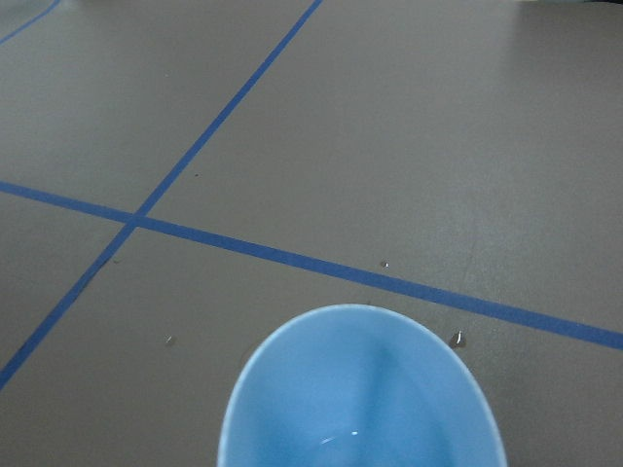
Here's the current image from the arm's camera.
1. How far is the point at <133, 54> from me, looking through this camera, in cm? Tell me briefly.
The z-distance from the camera to the point at <133, 54> is 52.5 cm.
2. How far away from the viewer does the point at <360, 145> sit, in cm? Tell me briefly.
The camera is separated from the point at <360, 145> by 37.0 cm.
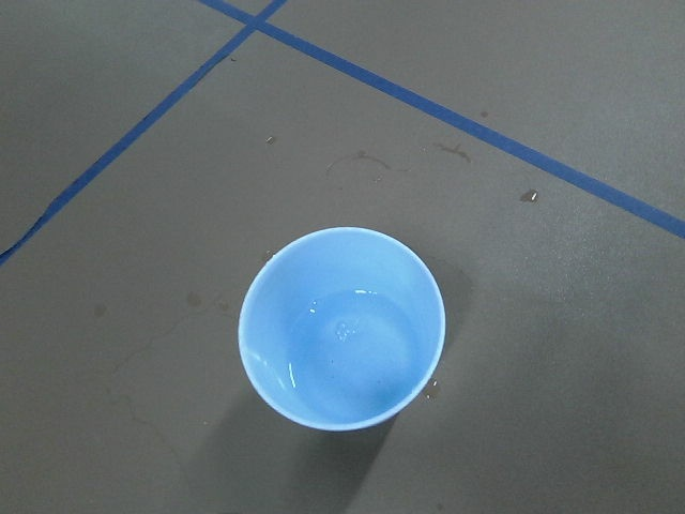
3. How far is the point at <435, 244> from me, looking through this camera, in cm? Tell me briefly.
The z-distance from the camera to the point at <435, 244> is 28.4 cm.
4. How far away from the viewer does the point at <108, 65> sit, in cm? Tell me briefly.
The camera is separated from the point at <108, 65> by 38.0 cm.
